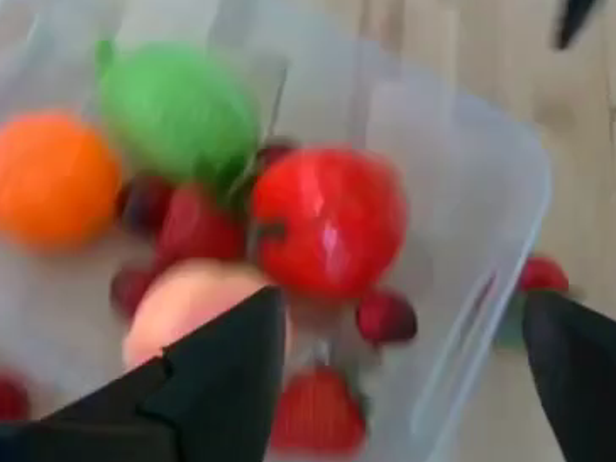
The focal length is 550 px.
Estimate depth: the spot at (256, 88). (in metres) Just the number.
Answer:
0.274
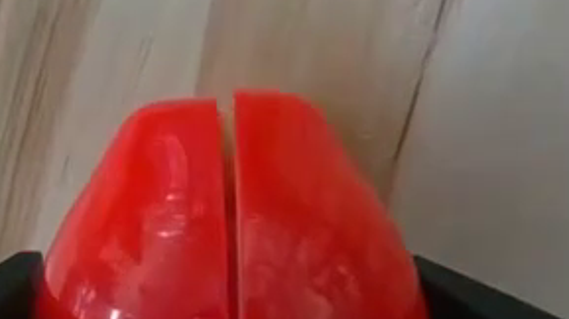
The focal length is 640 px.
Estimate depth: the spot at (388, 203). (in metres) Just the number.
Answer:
0.130
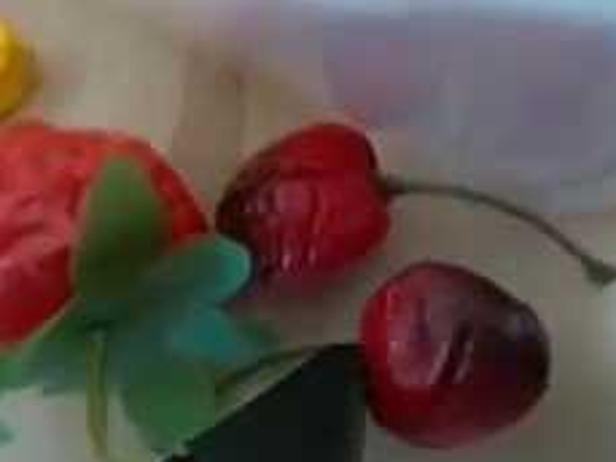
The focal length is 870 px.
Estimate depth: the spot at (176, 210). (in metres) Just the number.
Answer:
0.103
